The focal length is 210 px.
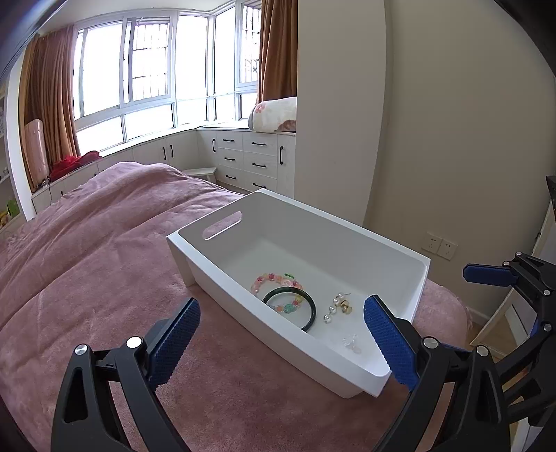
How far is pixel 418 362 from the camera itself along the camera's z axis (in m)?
0.06

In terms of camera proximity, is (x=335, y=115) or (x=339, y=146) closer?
(x=335, y=115)

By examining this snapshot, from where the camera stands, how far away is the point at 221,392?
0.18m

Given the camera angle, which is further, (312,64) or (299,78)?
(299,78)

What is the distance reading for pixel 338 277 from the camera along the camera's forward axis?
12.70 inches

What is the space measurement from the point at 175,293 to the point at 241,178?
159.3 cm

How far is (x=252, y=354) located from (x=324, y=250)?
0.18 m

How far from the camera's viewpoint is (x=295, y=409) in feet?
0.56

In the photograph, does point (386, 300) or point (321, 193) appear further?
point (321, 193)

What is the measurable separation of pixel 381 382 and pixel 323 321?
6.17 inches

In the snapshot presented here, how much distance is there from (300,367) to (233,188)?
6.061 ft

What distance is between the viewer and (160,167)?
2.307ft

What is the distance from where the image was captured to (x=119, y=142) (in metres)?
1.69

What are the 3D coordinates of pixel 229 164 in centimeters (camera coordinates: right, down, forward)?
(-45.0, -66.6, 176.4)

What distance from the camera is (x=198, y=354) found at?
21.9cm

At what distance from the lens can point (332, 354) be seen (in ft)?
0.46

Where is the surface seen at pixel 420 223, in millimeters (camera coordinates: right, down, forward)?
(650, -76, 832)
